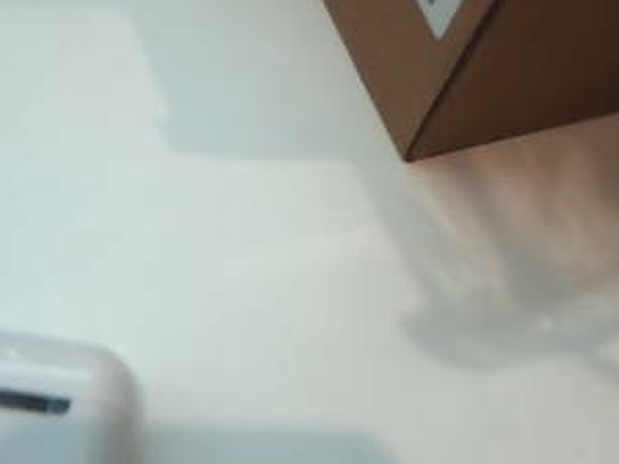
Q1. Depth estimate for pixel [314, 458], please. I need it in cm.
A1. 19.0cm

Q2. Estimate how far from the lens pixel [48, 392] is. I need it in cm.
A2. 16.3cm

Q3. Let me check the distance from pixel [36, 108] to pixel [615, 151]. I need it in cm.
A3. 14.9cm

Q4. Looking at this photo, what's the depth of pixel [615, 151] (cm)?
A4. 25.1cm

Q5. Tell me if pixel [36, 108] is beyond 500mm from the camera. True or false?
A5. False

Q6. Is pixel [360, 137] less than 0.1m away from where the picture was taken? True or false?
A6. False

